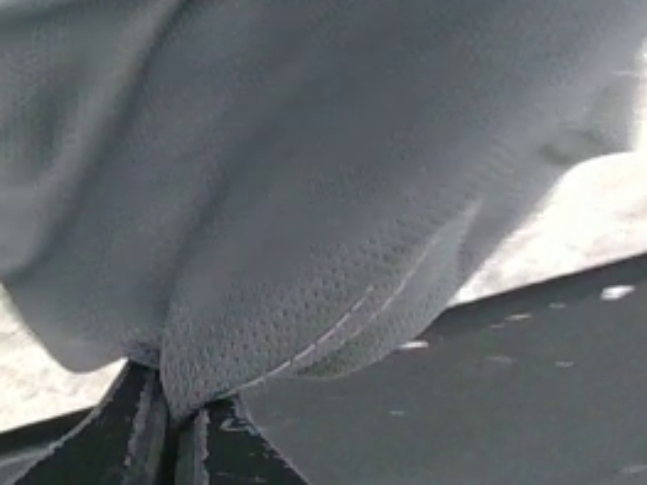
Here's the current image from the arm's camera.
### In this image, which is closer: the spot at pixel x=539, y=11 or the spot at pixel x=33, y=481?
The spot at pixel x=33, y=481

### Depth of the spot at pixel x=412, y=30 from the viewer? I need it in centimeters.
~17.3cm

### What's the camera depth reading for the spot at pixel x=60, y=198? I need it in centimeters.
~17.3cm

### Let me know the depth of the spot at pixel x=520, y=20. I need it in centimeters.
~17.6cm

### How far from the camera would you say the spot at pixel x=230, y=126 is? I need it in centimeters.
~17.2cm

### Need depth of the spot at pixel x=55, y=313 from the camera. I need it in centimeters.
~18.7cm

